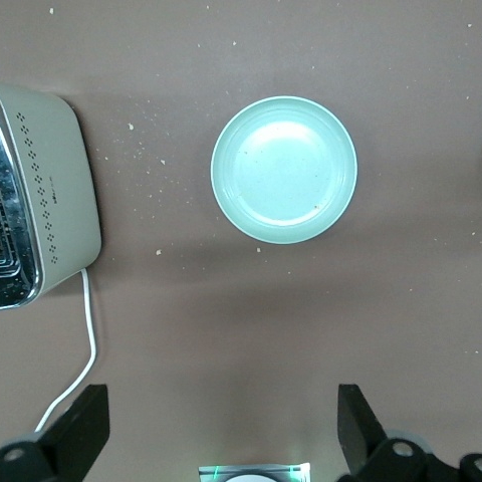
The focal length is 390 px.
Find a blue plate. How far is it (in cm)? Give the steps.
Position in the image: (284, 163)
Edges: (284, 96), (284, 243)
Apparent span = 243 - 96 = 147 px
True span: about 19.9 cm
Distance = focal length * true span / apparent span = 390 * 19.9 / 147 = 52.8 cm
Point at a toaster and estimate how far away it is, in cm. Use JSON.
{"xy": [6, 150], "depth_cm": 38.4}
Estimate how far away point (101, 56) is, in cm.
52.6
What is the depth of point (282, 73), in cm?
52.1
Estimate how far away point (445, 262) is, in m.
0.574
